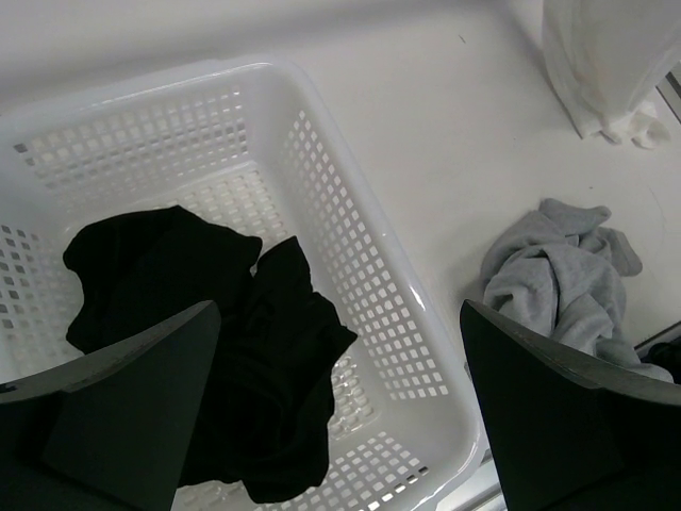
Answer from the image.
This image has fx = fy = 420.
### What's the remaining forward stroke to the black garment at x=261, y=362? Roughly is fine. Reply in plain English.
Looks like 4 cm.

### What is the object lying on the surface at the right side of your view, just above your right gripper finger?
It is a crumpled grey piece of fabric.

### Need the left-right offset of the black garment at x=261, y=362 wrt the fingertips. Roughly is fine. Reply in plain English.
5 cm left or so.

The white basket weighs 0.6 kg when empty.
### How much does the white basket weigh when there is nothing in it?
0.6 kg

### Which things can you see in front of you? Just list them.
White basket, black fabric, grey fabric, white plastic bag-like item

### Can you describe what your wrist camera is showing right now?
I'm looking down at a white surface with a white plastic basket on it, and a black piece of fabric is lying in the basket. A crumpled grey cloth lies outside the basket on the right, and something white that looks like a plastic bag is in the top right corner. My two dark gripper fingers are visible at the bottom of the view.

